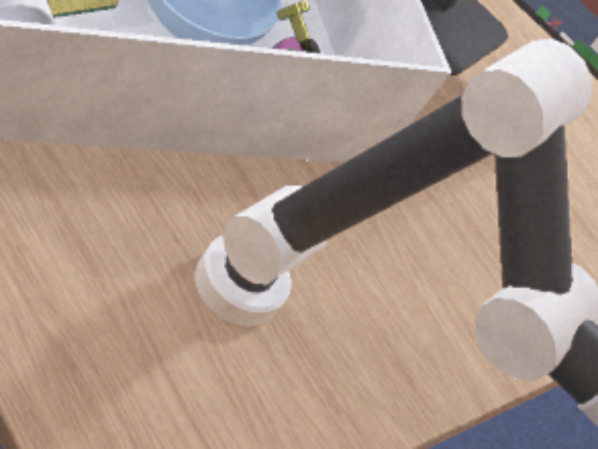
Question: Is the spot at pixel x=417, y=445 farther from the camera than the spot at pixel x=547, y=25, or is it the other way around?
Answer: My answer is the spot at pixel x=547, y=25.

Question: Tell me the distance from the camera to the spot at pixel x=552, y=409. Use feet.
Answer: Its depth is about 9.3 feet.

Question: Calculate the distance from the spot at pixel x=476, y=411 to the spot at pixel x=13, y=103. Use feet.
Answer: About 1.9 feet.

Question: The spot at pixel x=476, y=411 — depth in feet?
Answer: About 4.7 feet.

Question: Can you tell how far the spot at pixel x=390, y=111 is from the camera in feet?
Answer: Maybe 4.9 feet.

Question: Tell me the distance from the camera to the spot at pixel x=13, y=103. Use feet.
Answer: 4.3 feet or so.

